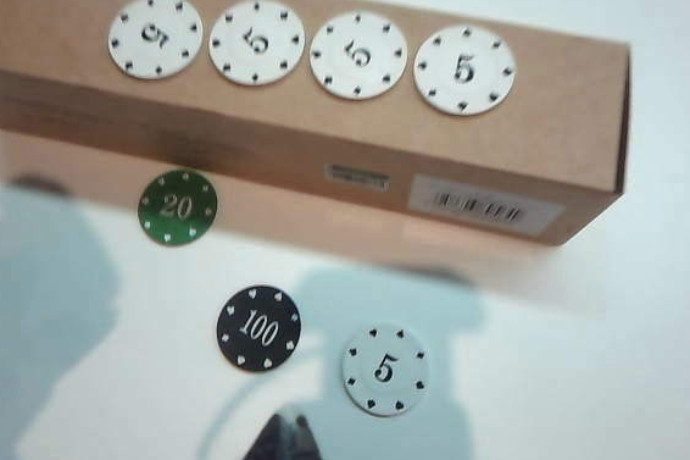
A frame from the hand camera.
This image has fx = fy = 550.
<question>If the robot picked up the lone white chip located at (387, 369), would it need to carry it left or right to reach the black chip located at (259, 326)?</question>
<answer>left</answer>
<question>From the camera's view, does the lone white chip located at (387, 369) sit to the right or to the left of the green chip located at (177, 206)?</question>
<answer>right</answer>
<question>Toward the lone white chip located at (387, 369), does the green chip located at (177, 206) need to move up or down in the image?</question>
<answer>down</answer>
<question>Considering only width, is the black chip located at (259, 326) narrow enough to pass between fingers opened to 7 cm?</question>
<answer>Yes.</answer>
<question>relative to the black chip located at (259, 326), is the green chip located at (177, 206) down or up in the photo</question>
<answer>up</answer>
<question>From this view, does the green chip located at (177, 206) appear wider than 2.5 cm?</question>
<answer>Yes.</answer>
